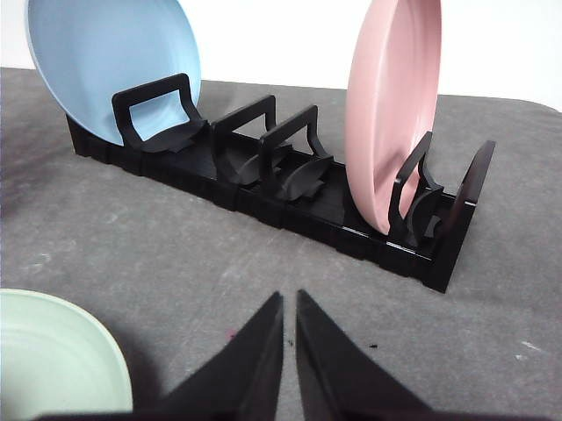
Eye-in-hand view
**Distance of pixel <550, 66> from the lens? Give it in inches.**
25.5 inches

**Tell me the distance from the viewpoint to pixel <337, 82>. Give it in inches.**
27.4 inches

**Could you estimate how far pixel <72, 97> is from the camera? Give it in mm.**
378 millimeters

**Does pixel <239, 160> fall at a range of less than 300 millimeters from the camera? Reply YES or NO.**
NO

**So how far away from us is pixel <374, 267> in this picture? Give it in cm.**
31.6 centimeters

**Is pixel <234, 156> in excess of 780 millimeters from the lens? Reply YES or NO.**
NO

